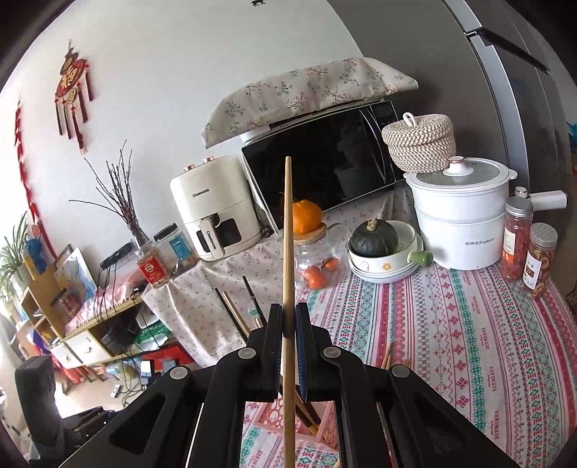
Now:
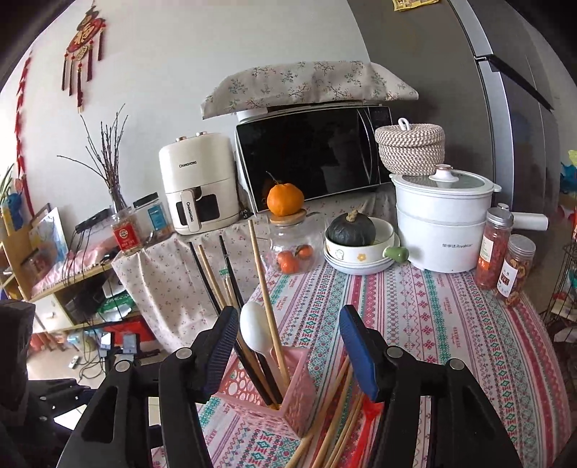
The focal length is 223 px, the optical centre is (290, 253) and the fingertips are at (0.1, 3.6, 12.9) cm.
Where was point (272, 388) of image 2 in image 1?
[310, 412]
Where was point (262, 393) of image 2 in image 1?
[301, 417]
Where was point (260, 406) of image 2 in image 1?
[299, 433]
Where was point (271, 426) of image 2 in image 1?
[311, 445]
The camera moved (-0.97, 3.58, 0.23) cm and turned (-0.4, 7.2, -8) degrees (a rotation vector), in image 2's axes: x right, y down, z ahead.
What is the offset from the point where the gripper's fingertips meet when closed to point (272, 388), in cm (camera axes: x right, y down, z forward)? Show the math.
In image 1: (310, 412)
Lens distortion: too large to triangulate
Estimated depth ≈ 20.1 cm
Right of the camera ≈ -1.8 cm
Down from the camera ≈ 14.2 cm
Offset = (right, down, depth) − fingertips = (-1.8, 14.2, 20.1) − (0.1, 3.6, 12.9) = (-1.9, 10.6, 7.2) cm
Would the fingertips close on that exact spot? no
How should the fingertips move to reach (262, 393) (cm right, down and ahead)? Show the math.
In image 1: (301, 417)
Lens distortion: too large to triangulate
Estimated depth ≈ 20.0 cm
Right of the camera ≈ -2.9 cm
Down from the camera ≈ 14.8 cm
Offset = (right, down, depth) − fingertips = (-2.9, 14.8, 20.0) − (0.1, 3.6, 12.9) = (-3.0, 11.2, 7.1) cm
Would the fingertips close on that exact spot? no
